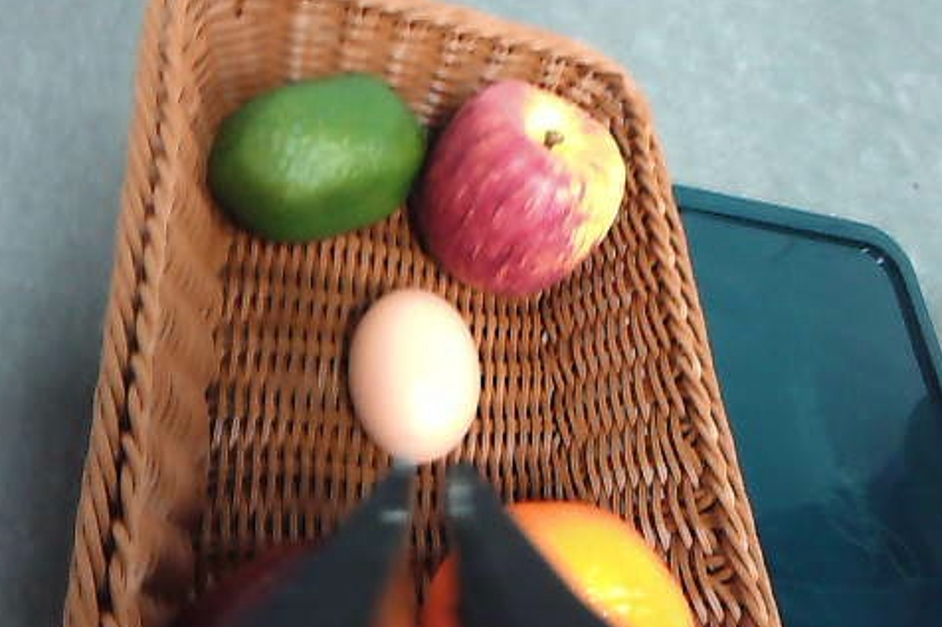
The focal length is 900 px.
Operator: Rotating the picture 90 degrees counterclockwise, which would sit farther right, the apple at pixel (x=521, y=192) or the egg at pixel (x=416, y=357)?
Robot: The egg
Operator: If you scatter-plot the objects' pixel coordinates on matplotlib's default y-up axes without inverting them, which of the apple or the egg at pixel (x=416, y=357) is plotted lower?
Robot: The apple
